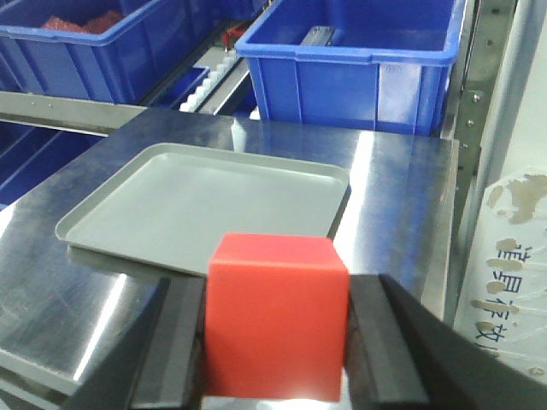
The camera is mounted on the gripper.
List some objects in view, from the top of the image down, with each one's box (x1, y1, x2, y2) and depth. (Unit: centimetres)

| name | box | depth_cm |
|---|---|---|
| blue plastic bin | [236, 0, 465, 135] | 65.0 |
| blue plastic bin | [0, 0, 213, 102] | 86.6 |
| blue plastic bin | [0, 123, 102, 209] | 146.8 |
| gray tray | [56, 144, 349, 275] | 60.1 |

